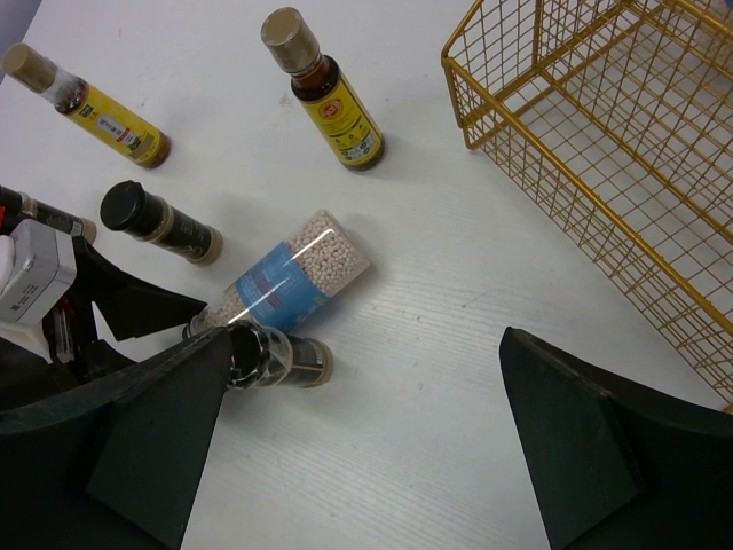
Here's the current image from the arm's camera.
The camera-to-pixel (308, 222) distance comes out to 34 centimetres.
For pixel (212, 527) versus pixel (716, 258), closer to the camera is pixel (716, 258).
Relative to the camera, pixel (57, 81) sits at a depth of 37 centimetres.
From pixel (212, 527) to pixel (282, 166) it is 31 centimetres.
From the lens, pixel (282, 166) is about 43 centimetres away.
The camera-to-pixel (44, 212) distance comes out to 44 centimetres.
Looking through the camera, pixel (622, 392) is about 9 centimetres away.
